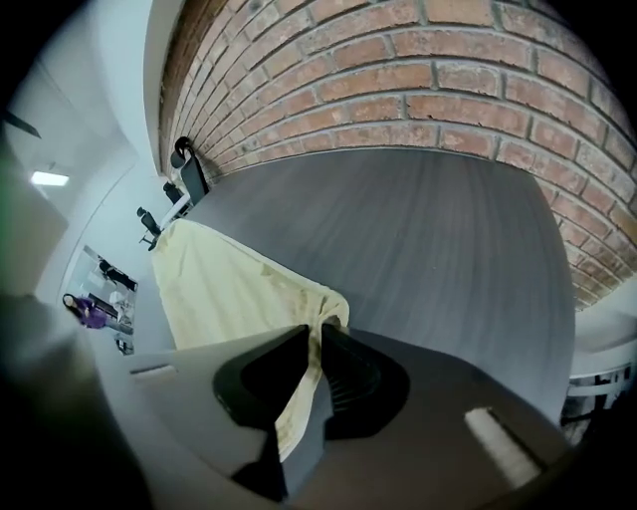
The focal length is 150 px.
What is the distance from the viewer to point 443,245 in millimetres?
129

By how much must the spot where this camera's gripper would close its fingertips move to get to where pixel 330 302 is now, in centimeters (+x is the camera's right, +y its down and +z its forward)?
(2.1, -0.3, 3.6)

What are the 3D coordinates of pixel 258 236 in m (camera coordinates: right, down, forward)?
(-0.103, -0.025, 0.254)

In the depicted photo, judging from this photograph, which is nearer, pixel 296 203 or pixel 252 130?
pixel 296 203

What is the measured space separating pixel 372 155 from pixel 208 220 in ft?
1.654

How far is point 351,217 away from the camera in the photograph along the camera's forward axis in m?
0.198

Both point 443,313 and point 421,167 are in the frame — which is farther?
point 421,167

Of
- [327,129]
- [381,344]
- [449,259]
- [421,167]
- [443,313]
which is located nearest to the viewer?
[381,344]

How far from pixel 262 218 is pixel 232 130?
1.725 feet

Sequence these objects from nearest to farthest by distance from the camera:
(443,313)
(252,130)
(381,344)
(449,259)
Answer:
(381,344)
(443,313)
(449,259)
(252,130)

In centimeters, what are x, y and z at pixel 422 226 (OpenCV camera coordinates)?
(12.1, -2.8, 15.0)

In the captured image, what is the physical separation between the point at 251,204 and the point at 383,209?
0.304 meters

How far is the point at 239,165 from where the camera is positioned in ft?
2.174

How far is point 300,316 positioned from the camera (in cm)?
14.3

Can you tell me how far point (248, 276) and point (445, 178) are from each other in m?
0.327

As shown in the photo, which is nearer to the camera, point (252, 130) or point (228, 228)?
point (228, 228)

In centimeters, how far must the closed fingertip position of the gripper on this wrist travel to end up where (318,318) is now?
3.2

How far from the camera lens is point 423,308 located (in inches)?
4.24

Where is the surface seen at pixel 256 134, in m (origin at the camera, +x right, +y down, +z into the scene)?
(-0.218, -0.420, 0.442)

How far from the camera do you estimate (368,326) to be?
11.7 centimetres

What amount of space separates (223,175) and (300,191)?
90.2 cm

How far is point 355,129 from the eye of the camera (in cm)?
28.8

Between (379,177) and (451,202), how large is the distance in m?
0.119

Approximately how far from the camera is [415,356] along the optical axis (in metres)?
0.053

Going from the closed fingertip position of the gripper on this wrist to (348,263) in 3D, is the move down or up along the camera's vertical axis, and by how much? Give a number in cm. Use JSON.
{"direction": "up", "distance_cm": 4.0}

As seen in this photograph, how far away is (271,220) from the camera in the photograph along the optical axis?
0.878 ft

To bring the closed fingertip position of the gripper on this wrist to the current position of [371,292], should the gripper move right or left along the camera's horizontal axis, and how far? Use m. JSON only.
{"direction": "right", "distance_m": 0.059}
